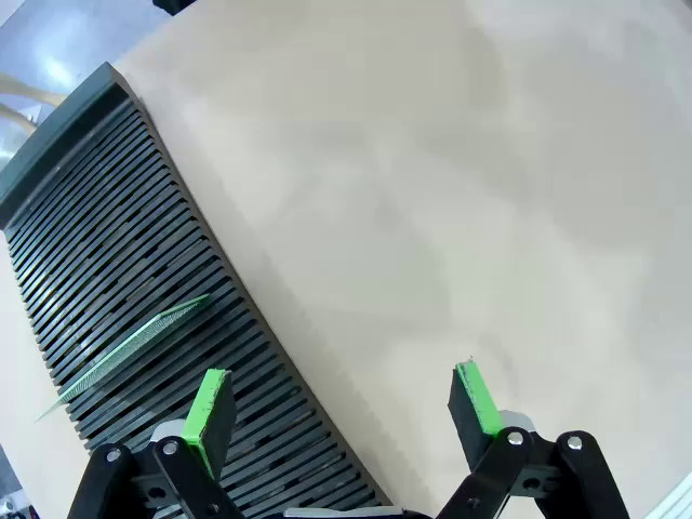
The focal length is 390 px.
Query: Does the black slotted rack at pixel (120, 249) sit beyond the 600 mm mark from the camera? Yes or no?
Result: no
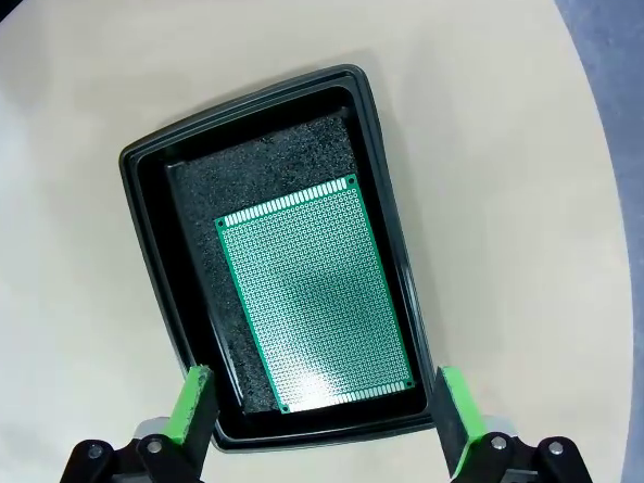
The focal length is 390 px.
Query: Does the green PCB at pixel (314, 295) sit beyond the 100 mm mark from the camera? Yes or no?
Result: yes
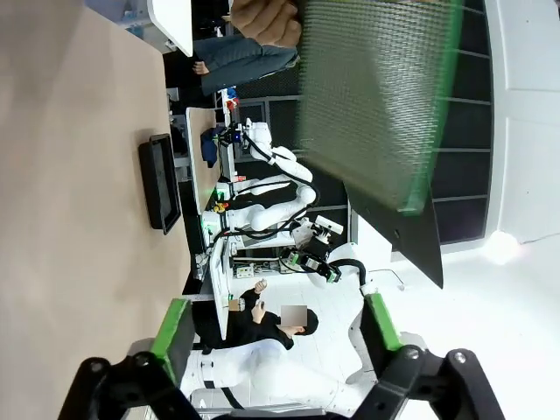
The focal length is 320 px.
Query: Does point (324, 339) sit beyond the 7000 mm mark from the camera? Yes or no?
Result: no
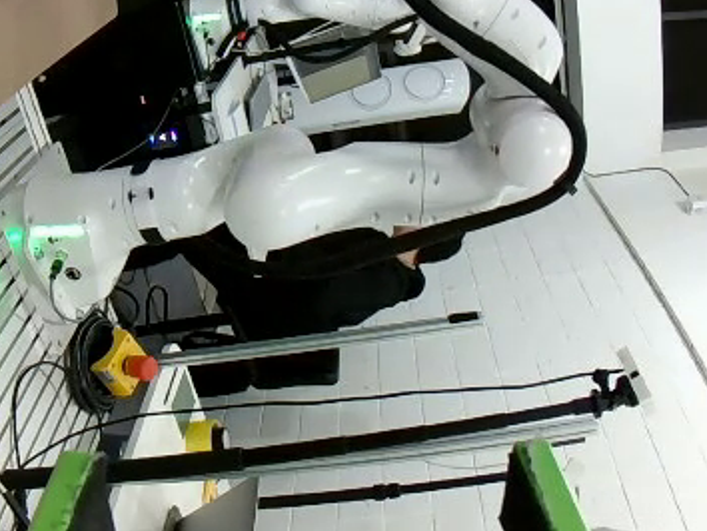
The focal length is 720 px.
Query: Does point (704, 8) sit beyond the 3000 mm mark from the camera? Yes or no?
Result: yes
